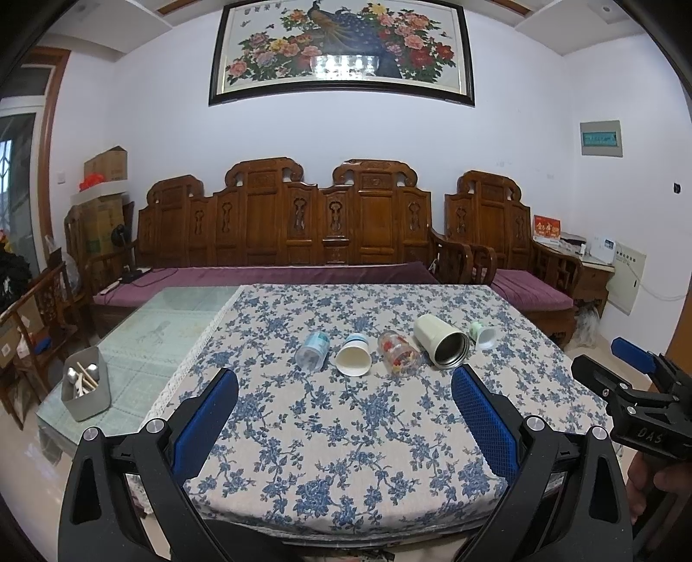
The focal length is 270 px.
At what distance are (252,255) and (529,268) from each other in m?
1.901

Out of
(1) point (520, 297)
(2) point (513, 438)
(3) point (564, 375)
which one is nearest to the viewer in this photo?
(2) point (513, 438)

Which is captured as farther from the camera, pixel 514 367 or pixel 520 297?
pixel 520 297

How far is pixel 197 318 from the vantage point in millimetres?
732

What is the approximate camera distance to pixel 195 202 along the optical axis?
1.536m

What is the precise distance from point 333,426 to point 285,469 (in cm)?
11.3

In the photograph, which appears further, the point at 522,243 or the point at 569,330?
the point at 522,243

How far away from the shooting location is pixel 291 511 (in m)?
0.256

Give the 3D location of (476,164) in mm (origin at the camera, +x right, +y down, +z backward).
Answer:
(894, -877, -1496)

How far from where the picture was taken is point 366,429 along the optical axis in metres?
0.399

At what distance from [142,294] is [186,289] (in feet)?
1.612

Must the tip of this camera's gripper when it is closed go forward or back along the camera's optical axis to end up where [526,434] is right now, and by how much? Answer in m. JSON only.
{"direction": "back", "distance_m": 0.068}

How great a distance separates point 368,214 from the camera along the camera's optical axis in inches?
61.89

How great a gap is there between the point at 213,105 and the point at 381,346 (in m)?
1.895

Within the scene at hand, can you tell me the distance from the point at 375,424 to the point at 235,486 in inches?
9.76

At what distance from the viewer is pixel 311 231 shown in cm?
158.4

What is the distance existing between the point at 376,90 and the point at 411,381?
169.5cm

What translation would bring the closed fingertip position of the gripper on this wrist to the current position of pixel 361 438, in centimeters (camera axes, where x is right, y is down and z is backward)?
(2.6, 19.5, -24.7)

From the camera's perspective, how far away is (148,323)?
0.682 m

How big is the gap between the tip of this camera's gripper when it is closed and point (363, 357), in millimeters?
395

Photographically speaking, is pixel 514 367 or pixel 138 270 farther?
pixel 138 270

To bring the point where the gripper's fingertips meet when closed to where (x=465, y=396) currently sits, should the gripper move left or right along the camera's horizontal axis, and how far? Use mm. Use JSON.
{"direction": "right", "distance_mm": 52}

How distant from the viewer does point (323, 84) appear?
131.5 centimetres

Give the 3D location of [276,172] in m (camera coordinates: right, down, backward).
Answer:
(-0.433, -0.762, -1.511)

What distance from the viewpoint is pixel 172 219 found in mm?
1549

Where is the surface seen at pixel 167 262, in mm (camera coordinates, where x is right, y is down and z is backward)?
(-1279, -225, -1596)

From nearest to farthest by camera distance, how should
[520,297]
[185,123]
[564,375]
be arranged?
[564,375], [520,297], [185,123]
